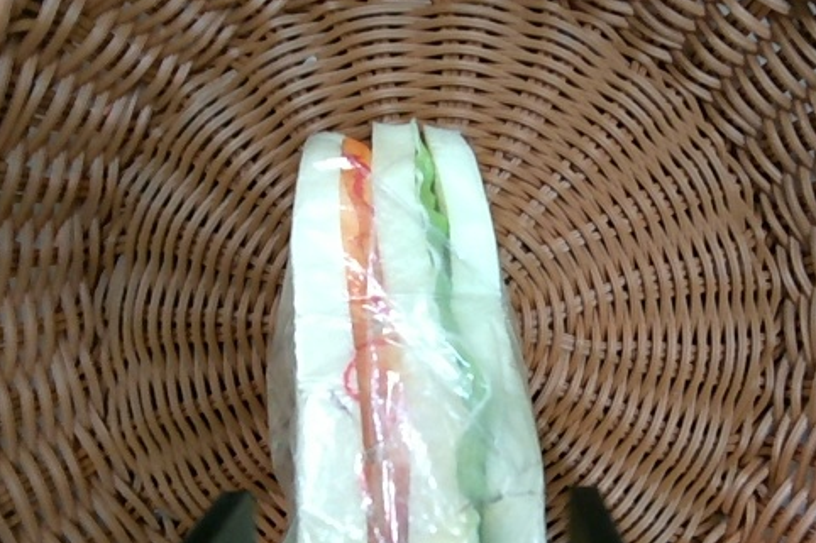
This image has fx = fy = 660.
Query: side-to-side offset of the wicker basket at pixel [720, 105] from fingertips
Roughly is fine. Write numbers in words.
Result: right ten centimetres
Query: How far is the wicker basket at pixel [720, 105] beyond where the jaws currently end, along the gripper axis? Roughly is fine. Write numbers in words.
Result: six centimetres
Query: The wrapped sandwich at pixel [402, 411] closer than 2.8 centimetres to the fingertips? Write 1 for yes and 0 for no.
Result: 0
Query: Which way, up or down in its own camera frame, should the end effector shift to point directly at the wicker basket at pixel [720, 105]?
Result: up
